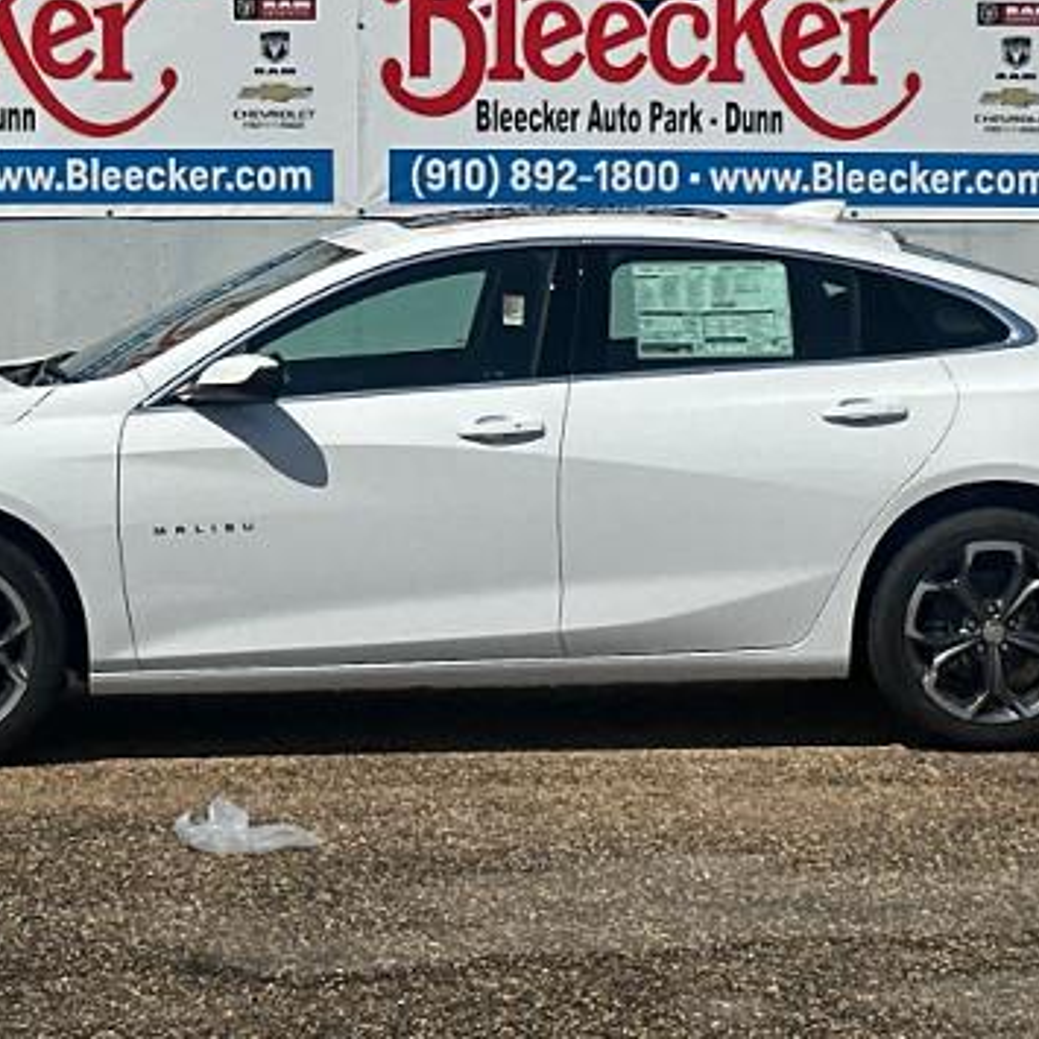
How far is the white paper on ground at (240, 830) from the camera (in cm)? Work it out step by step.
Edges: (172, 824), (321, 844)
Real span ≈ 37.0 cm
Apparent span = √((321 − 172)² + (844 − 824)²) = 150 px
Focal length ≈ 3510 px
Depth = focal length × real span / apparent span = 3510 × 37.0 / 150 = 865.8 cm
